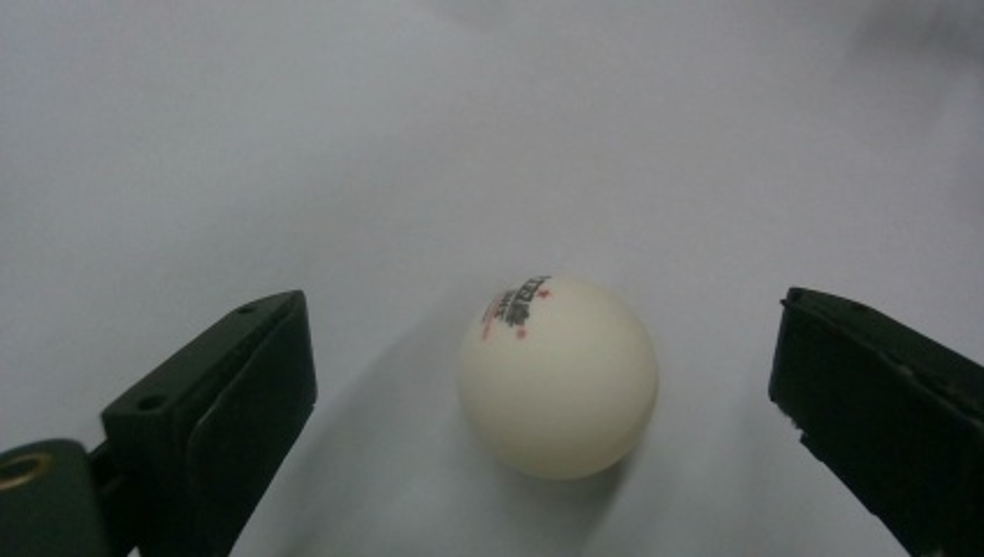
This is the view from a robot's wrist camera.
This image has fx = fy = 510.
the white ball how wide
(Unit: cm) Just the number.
3.8
